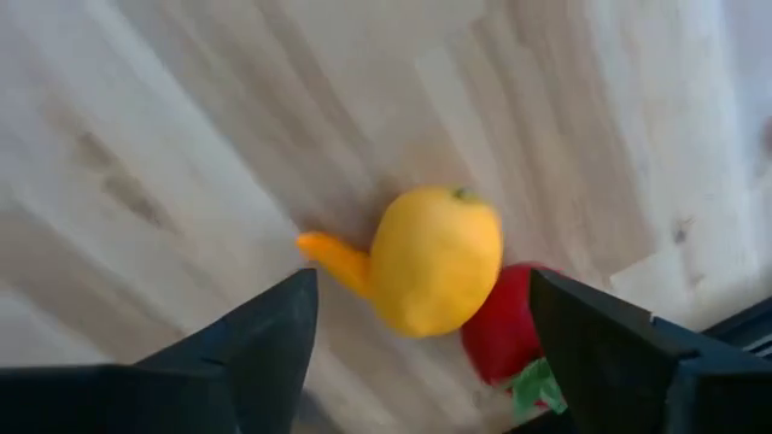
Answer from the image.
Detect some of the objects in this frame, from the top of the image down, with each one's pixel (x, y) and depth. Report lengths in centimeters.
yellow mango: [434, 258], 15.6 cm
orange carrot: [350, 267], 19.0 cm
red strawberry: [499, 340], 19.4 cm

